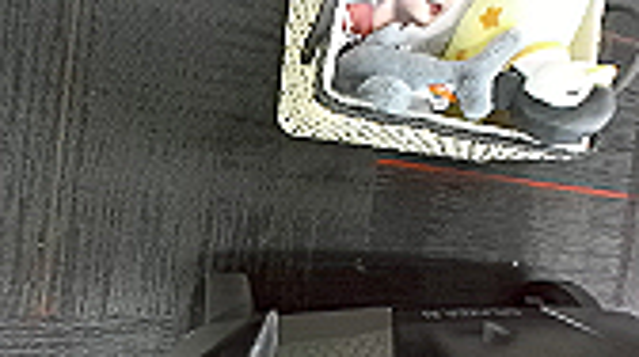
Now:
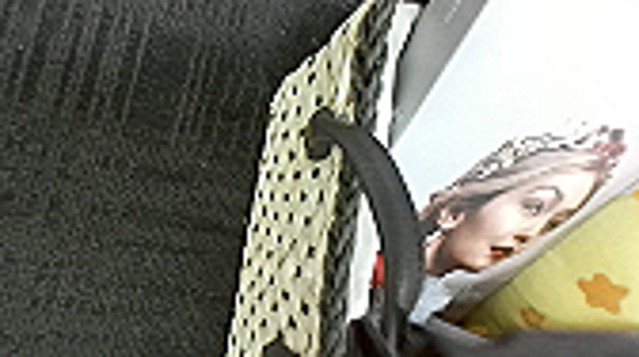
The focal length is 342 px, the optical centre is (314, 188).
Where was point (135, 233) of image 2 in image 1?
[223, 33]
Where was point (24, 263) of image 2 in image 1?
[166, 49]
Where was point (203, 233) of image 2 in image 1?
[262, 35]
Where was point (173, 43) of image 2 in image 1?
out of view
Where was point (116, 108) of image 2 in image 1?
out of view
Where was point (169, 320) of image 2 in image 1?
[247, 91]
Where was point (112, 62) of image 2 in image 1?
out of view
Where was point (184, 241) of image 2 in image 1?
[252, 40]
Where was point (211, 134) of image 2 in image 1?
out of view
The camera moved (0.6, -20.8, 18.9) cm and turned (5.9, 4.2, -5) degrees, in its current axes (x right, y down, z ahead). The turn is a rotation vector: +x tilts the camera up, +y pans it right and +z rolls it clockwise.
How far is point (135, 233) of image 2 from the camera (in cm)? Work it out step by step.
Match in image 1: (223, 33)
Lens distortion: small
Corrected for the turn = (223, 33) rotated by (-5.9, -4.2, 5) degrees = (212, 63)
Parallax in y = 63 - 233 = -170 px
Pixels from centre = 63 - 188 = -125 px
Depth = (focal length × move down - pixels from centre × move ahead) / parallax = (342 × (-20.8) - (-125) × 18.9) / (-170) = (-7113.6 - (-2362.5)) / (-170) = -4751.1 / (-170) = 27.9 cm
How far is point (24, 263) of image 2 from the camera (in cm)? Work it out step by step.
Match in image 1: (166, 49)
Lens distortion: small
Corrected for the turn = (166, 49) rotated by (-5.9, -4.2, 5) degrees = (153, 71)
Parallax in y = 71 - 263 = -192 px
Pixels from centre = 71 - 188 = -117 px
Depth = (focal length × move down - pixels from centre × move ahead) / parallax = (342 × (-20.8) - (-117) × 18.9) / (-192) = (-7113.6 - (-2211.3)) / (-192) = -4902.3 / (-192) = 25.5 cm
